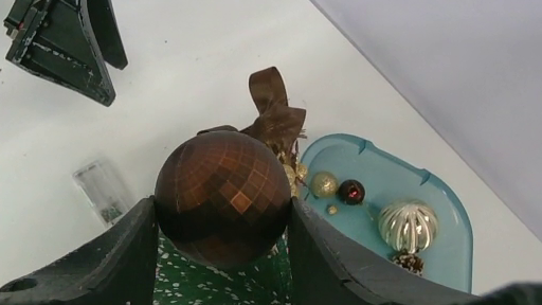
Reading the scene left to right like a line of text, which comes first, the brown faceted ball ornament or the silver ribbed ball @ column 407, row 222? the brown faceted ball ornament
If a depth image from this camera shows near things brighter, would the brown faceted ball ornament appear brighter than the silver ribbed ball? yes
Packing a shelf left to right in the order shown in the photo, does the brown faceted ball ornament go in after or before the silver ribbed ball? before
